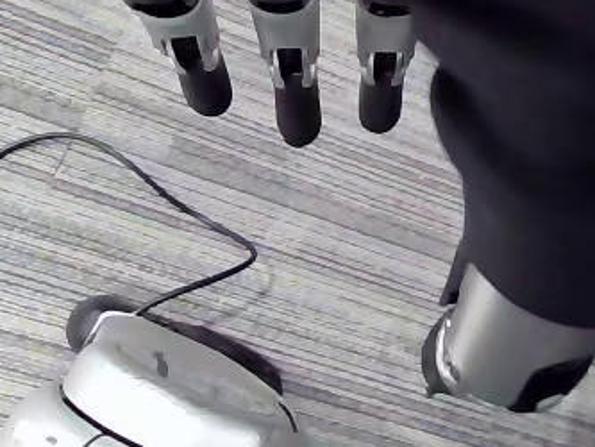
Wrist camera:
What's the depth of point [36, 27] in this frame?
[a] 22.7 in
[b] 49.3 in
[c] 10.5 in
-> [a]
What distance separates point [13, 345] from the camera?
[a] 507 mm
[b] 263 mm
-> [a]
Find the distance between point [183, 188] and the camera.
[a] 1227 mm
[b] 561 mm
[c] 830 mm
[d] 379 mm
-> [b]
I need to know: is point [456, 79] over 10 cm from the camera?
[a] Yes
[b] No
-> [b]
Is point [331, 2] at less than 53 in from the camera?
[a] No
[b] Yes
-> [b]
